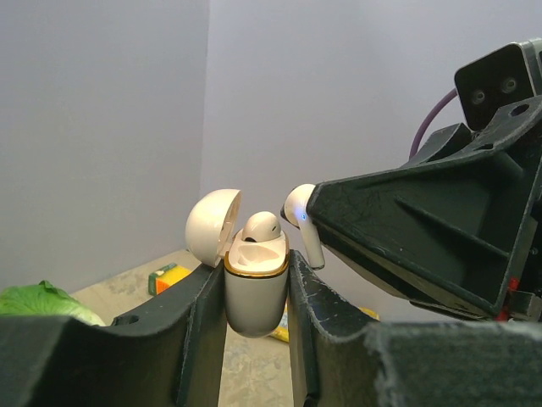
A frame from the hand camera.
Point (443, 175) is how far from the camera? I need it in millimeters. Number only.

134

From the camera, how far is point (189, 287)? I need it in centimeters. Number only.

9.9

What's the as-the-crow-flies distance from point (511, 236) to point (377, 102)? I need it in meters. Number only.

0.555

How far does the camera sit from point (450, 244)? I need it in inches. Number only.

5.1

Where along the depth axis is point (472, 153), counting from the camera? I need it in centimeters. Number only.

13.4

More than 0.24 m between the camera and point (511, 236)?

No

